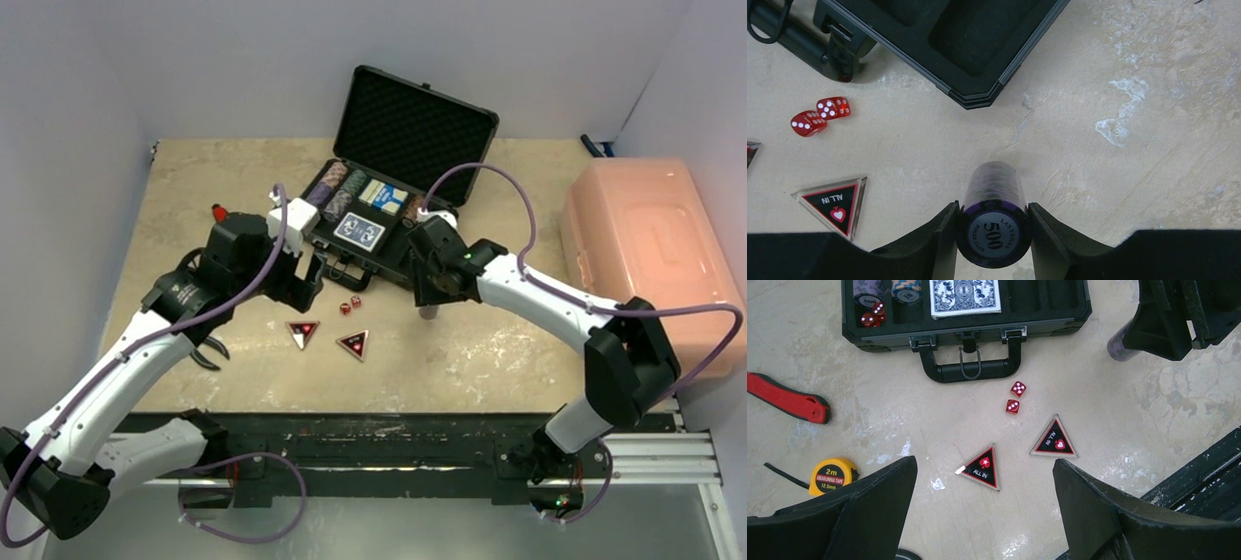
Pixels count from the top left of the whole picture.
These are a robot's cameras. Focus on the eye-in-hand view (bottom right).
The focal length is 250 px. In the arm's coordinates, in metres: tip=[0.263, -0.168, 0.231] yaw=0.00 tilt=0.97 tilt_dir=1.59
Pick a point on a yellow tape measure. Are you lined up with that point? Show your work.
Yellow tape measure: pixel (833, 476)
Spot straight below the gripper: (994, 458)
Offset right in the image: about -0.222 m
Offset up in the image: about -0.027 m
Image right, in the arm's axes = (cos(yaw), sin(yaw)) = (cos(0.00), sin(0.00)) = (1.000, 0.000)
Image up, in the arm's axes = (-sin(yaw), cos(yaw)) = (0.000, 1.000)
Move = offset right * image right + offset up * image up = -0.222 * (1.000, 0.000) + (-0.027) * (0.000, 1.000) = (-0.222, -0.027) m
New position = tip + move = (0.263, -0.168) + (-0.222, -0.027) = (0.041, -0.195) m
Distance to move = sqrt((-0.222)^2 + (-0.027)^2) = 0.224 m
Lined up (within 0.02 m)? 0.224 >= 0.02, so no
